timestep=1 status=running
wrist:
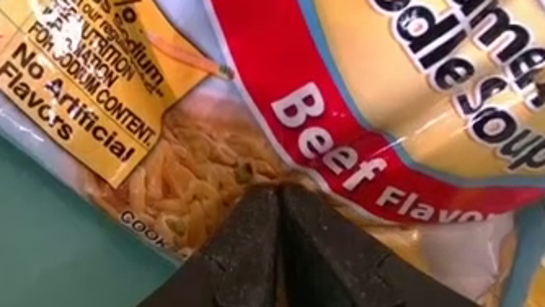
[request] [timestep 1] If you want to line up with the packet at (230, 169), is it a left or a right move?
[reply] left
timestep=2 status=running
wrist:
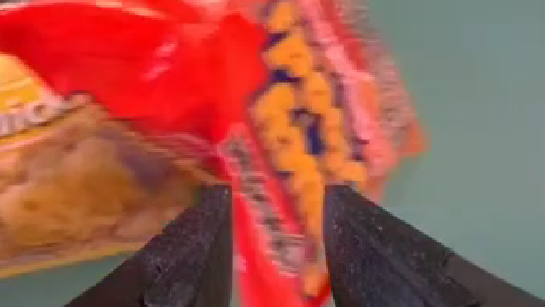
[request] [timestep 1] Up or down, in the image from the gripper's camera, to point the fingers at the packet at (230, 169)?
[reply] up
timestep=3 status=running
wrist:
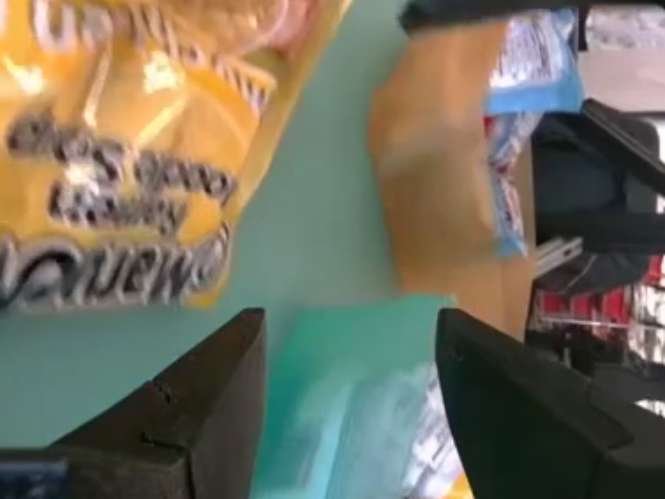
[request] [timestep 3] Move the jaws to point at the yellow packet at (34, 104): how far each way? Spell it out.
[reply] five centimetres to the left; four centimetres up
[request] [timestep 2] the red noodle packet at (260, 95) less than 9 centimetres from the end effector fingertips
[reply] yes
